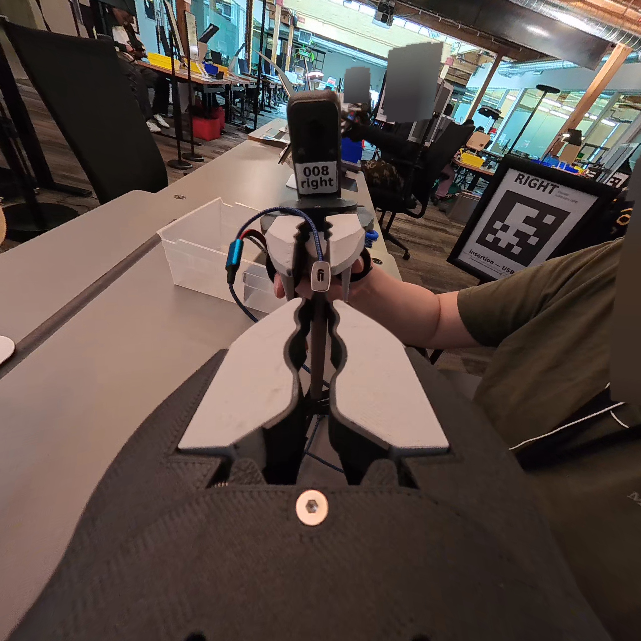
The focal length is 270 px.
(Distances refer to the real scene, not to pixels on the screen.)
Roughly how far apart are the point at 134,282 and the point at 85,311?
90 millimetres

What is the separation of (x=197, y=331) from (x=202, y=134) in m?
4.760

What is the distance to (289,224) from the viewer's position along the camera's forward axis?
0.679 ft

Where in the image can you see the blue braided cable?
(318, 249)

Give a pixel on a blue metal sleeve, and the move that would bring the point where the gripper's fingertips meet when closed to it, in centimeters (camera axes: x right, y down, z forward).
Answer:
(234, 255), offset (-7.4, -4.7, 8.8)

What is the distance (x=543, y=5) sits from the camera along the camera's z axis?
398.8cm

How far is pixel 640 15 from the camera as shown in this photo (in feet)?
12.716

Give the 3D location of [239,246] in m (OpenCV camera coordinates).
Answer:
(-0.071, -0.064, 0.235)

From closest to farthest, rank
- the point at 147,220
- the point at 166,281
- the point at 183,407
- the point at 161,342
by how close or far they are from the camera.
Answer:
the point at 183,407, the point at 161,342, the point at 166,281, the point at 147,220

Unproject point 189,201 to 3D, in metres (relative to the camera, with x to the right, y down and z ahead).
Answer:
(-0.405, -0.368, 0.833)

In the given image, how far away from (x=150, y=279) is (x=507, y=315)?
0.586 meters

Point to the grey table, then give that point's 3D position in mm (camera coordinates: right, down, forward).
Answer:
(104,329), at (-308, 13, 383)

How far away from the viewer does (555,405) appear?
30.6cm

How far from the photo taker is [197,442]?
0.213 feet

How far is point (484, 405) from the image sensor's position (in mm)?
395

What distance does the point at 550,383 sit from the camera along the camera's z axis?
320 millimetres

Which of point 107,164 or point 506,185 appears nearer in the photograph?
point 506,185

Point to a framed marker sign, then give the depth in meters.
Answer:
[527,229], 0.701 meters

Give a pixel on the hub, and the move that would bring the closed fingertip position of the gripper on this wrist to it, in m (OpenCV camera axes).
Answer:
[319,277], offset (0.000, -0.011, -0.018)

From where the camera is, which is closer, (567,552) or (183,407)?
(183,407)

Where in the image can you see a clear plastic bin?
[194,242]

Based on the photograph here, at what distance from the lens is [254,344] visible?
9.7cm

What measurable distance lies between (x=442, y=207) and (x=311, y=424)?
5.010 m
